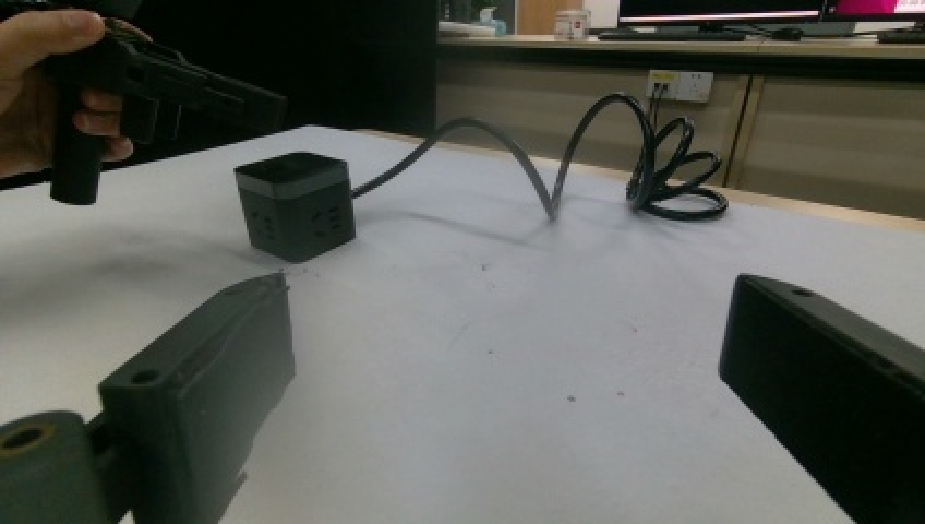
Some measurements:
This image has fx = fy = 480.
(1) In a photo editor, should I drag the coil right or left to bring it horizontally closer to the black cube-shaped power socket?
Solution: left
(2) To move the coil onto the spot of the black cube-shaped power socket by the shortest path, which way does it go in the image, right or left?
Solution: left
